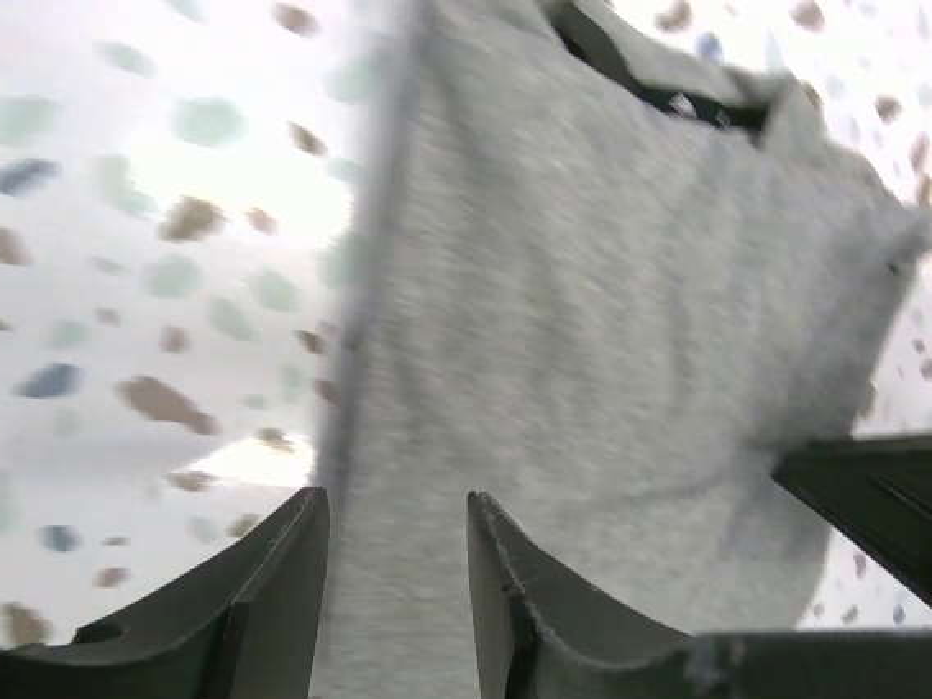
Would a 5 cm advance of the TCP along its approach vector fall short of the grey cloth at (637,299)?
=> yes
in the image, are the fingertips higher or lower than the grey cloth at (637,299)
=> lower
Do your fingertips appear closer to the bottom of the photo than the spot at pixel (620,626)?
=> no
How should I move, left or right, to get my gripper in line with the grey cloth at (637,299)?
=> right
